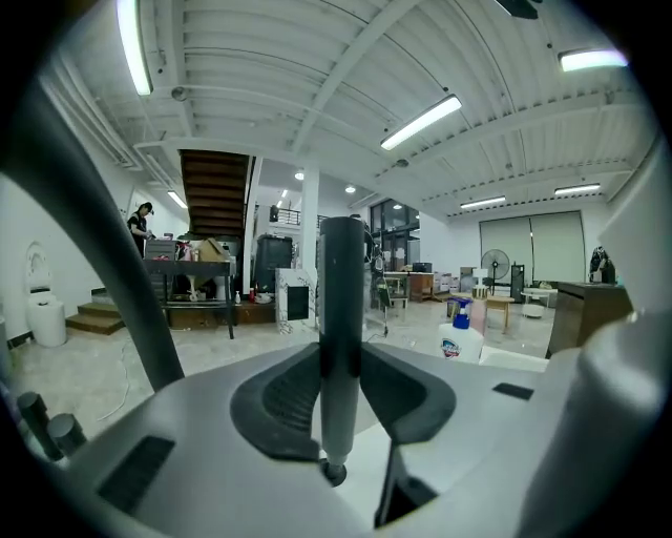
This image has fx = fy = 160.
closest between the spot at (454,252) and the spot at (314,212): the spot at (314,212)
camera depth of the brown staircase at (215,194): 2.48 metres
camera depth of the spot at (443,219): 4.73 metres
